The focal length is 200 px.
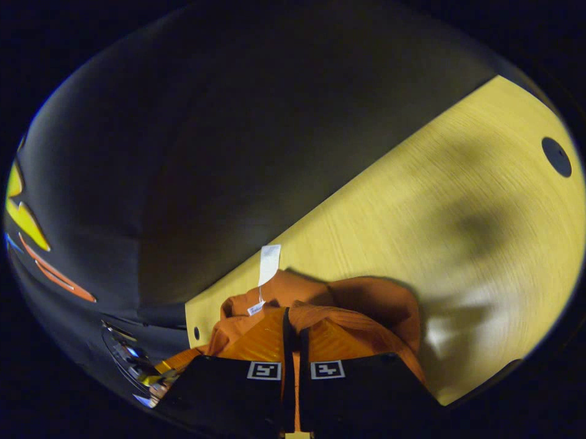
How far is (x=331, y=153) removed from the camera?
0.569ft

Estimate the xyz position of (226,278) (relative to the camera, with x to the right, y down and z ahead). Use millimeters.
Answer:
(-145, 145, 395)

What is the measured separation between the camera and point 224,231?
0.226 metres

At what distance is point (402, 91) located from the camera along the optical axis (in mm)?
115

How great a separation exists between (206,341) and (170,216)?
47.0 centimetres

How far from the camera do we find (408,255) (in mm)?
161

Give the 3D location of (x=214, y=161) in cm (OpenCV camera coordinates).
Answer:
(-5.5, -4.6, 12.5)

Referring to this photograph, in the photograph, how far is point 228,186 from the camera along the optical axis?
156 mm

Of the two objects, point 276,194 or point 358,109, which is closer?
point 358,109

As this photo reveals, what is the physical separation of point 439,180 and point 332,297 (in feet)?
0.580

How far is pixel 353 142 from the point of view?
167 mm

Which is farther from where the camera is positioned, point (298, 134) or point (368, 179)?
point (368, 179)

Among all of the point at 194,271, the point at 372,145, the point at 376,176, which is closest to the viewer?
the point at 372,145

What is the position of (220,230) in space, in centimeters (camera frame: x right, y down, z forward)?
(-8.5, 1.4, 21.7)

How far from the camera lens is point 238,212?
0.661 feet

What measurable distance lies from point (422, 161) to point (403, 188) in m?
0.043

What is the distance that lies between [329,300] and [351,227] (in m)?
0.097

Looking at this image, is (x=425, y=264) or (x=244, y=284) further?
(x=244, y=284)

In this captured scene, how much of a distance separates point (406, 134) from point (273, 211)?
0.192 meters

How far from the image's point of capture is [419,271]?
0.147m

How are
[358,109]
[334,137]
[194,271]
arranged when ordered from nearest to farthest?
1. [358,109]
2. [334,137]
3. [194,271]

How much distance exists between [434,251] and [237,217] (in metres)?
0.204

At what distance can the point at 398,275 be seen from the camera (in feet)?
0.530
